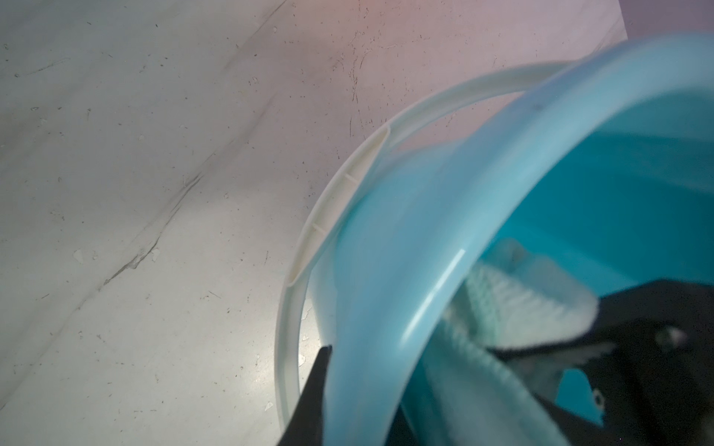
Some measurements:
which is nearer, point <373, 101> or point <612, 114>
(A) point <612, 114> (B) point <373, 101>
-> A
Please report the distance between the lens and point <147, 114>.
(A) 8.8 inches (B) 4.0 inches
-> A
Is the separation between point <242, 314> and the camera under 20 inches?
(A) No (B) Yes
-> B
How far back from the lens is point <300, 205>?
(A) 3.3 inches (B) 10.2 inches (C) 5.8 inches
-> B
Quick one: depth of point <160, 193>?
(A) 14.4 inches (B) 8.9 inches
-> B
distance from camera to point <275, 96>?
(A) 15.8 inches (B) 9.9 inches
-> B
